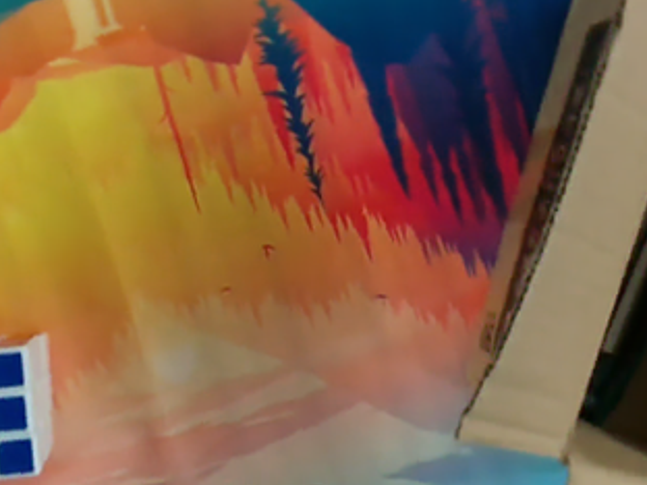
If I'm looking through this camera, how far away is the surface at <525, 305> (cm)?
29.7 centimeters
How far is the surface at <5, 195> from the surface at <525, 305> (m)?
0.253 meters
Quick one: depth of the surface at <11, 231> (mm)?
431 millimeters
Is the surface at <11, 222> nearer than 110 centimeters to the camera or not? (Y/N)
Y
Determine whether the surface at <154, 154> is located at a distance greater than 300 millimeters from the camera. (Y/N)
Y
